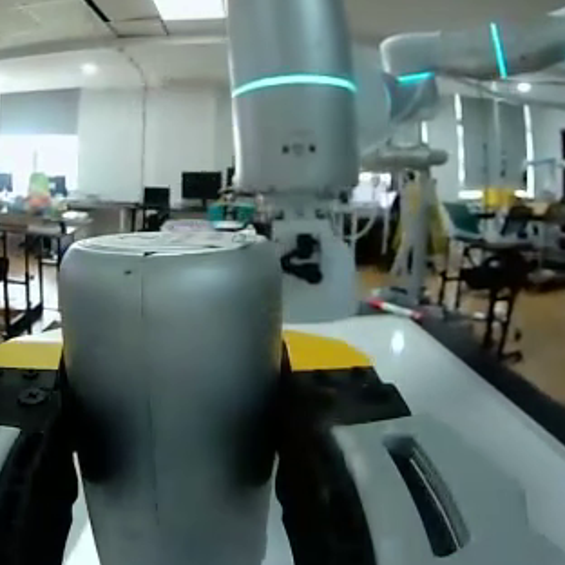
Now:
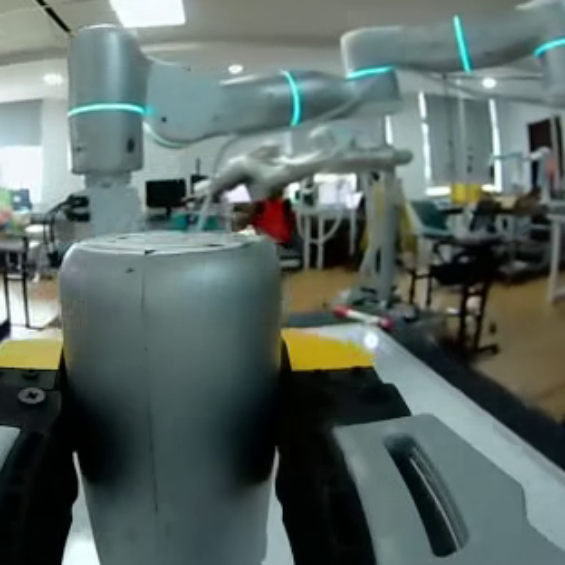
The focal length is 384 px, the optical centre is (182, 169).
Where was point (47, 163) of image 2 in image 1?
[84, 152]
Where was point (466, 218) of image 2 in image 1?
[497, 222]
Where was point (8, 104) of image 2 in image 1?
[45, 92]
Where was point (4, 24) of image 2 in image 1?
[43, 13]
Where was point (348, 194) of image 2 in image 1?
[383, 193]
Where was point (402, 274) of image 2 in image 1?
[433, 276]
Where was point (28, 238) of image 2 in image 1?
[65, 223]
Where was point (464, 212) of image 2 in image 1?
[496, 217]
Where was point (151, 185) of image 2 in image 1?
[186, 176]
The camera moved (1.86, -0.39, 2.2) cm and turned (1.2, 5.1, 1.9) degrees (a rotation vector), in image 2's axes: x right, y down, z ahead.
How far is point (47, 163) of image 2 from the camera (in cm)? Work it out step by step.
Same point in image 1: (84, 152)
Lens distortion: too large to triangulate
Depth by eye ≈ 501.2 cm
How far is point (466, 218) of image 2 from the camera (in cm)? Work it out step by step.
Same point in image 1: (497, 222)
Lens distortion: too large to triangulate
Depth by eye ≈ 341.8 cm
